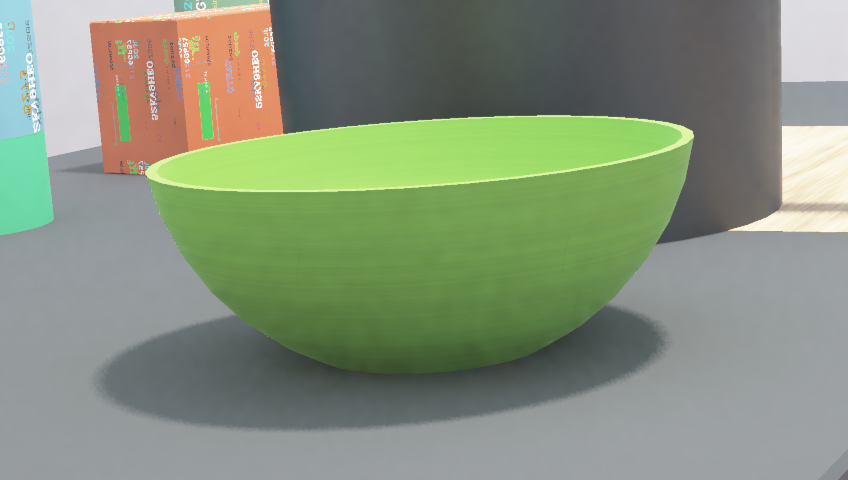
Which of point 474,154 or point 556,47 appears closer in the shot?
point 474,154

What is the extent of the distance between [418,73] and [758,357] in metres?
0.200

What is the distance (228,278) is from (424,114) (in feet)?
0.594

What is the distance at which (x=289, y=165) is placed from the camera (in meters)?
0.546

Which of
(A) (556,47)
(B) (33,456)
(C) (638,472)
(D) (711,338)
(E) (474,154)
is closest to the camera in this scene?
(C) (638,472)

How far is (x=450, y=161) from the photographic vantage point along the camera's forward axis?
0.557m

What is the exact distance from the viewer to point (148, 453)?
0.409 metres

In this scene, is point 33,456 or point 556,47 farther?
point 556,47

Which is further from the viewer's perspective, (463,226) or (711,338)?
(711,338)

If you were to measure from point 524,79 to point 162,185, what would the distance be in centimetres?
18.6

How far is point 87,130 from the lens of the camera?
3.495m

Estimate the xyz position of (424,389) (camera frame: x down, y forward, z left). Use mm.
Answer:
(38, 449, 0)

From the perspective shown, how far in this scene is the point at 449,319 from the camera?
0.438 meters

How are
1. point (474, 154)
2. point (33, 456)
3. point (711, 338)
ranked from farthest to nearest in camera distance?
point (474, 154)
point (711, 338)
point (33, 456)

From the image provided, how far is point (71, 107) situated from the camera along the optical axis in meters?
3.487

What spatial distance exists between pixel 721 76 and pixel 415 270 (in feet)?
0.787

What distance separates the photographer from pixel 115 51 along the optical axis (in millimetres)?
915

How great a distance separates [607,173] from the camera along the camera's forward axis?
1.413ft

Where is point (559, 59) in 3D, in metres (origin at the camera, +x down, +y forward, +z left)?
(-0.061, 0.605, -0.046)

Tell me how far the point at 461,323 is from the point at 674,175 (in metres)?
0.069

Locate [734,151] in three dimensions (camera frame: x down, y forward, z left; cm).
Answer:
(-3.2, 64.0, -11.2)

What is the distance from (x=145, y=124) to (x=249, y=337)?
1.337ft

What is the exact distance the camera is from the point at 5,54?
746 mm
